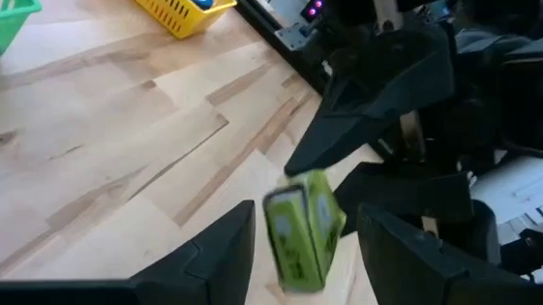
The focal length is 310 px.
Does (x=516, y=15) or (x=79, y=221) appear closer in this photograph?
(x=516, y=15)

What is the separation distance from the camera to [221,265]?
0.066 meters

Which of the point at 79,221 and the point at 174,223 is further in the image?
the point at 174,223

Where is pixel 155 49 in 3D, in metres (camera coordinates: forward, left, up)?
(0.463, 0.169, 0.149)

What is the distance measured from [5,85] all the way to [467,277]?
13.67 inches

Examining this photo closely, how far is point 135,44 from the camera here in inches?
17.24

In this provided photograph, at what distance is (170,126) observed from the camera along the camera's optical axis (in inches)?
15.17

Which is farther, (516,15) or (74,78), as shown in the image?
(74,78)

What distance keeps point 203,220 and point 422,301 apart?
288 mm

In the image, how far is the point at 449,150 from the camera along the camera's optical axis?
0.564ft

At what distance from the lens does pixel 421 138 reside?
0.570 feet

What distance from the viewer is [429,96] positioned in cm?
14.9

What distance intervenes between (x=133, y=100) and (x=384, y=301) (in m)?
0.358

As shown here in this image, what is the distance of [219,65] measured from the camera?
0.571 meters

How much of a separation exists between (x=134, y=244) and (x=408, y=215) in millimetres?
216

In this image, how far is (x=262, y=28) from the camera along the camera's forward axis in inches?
30.95

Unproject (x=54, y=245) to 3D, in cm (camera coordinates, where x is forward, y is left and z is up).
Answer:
(22.2, 15.3, -6.6)

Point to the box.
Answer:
(303, 229)
